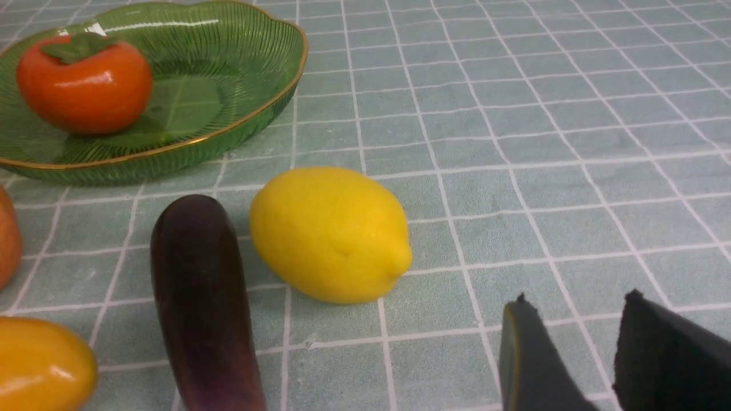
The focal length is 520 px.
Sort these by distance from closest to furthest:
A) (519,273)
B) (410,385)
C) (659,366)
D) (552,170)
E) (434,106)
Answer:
1. (659,366)
2. (410,385)
3. (519,273)
4. (552,170)
5. (434,106)

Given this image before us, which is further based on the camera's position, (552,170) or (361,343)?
(552,170)

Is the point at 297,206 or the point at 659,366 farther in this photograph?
the point at 297,206

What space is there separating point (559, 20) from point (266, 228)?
39.1cm

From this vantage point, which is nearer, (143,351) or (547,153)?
(143,351)

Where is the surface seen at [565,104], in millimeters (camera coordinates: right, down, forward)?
(145, -85, 399)

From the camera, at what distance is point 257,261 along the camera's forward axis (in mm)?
298

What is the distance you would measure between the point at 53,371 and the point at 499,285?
0.21m

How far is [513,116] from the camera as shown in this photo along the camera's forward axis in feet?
1.28

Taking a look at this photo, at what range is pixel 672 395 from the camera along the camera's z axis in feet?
0.31

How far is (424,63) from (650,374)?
0.39m

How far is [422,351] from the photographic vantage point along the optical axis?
0.826 ft

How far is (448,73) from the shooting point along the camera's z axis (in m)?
0.44

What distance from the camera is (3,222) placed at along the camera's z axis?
28.1 centimetres

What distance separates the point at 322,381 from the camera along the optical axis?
0.24 m

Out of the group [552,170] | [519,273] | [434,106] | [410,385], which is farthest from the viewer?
[434,106]

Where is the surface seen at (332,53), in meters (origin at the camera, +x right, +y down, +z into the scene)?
(-0.041, -0.150, 0.482)

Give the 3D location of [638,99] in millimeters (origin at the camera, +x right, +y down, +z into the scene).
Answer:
(199, -88, 396)

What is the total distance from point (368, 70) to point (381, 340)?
27.3 centimetres

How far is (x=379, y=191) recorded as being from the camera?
10.08 inches

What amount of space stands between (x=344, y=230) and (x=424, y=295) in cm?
6.9

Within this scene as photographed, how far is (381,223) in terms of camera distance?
24.0cm

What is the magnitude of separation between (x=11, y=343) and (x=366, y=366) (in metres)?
0.15
